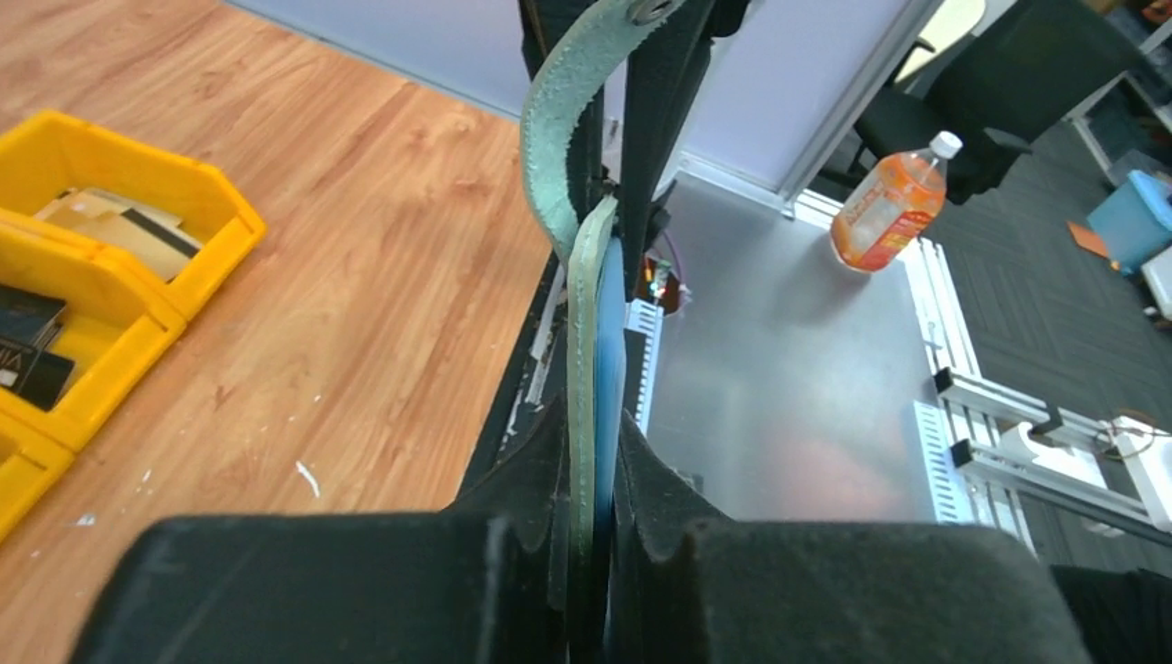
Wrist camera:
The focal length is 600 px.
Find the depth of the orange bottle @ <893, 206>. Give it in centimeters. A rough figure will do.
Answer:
About 77 centimeters from the camera.
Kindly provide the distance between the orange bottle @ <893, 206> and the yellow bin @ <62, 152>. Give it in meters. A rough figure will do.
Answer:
Roughly 0.88 meters in a straight line.
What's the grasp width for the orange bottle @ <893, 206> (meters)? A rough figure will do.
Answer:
Looks like 0.10 meters.
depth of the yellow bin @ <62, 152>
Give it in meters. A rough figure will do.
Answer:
Close to 0.50 meters.
